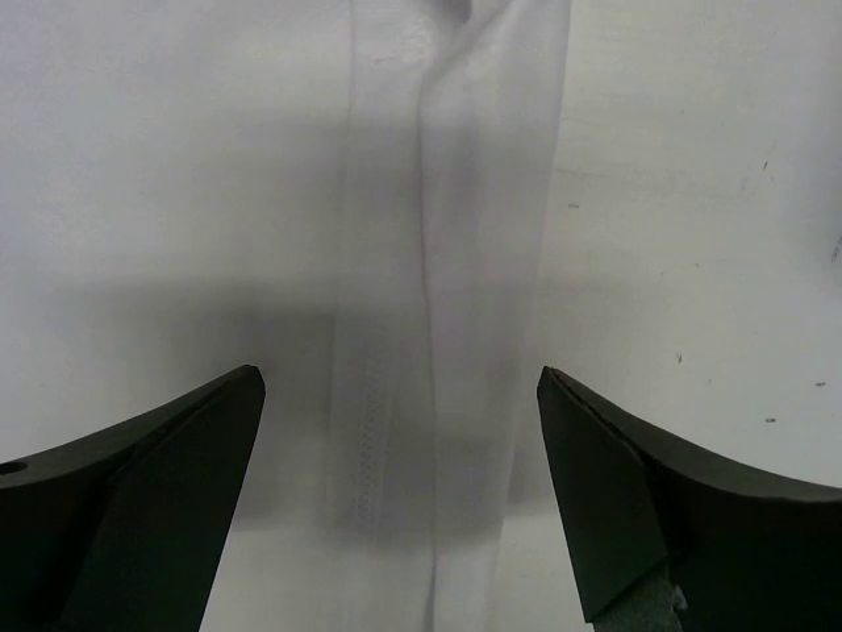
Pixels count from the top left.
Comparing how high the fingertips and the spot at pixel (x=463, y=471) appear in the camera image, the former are higher.
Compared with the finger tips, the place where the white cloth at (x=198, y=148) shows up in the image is higher.
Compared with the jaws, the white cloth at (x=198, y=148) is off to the left.
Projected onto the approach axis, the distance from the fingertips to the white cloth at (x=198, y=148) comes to 0.03 m.
